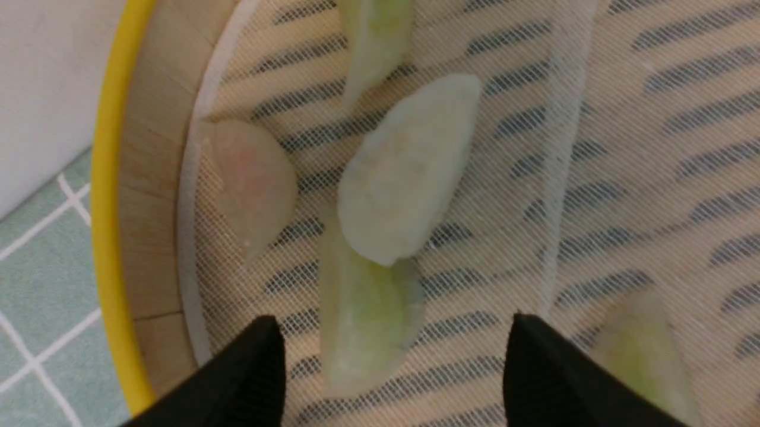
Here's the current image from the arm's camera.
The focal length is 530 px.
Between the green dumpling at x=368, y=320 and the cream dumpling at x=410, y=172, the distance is 4 cm.
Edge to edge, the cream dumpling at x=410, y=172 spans 3 cm.
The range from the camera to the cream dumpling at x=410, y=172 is 15 cm.
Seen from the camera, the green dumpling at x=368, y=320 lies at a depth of 16 cm.
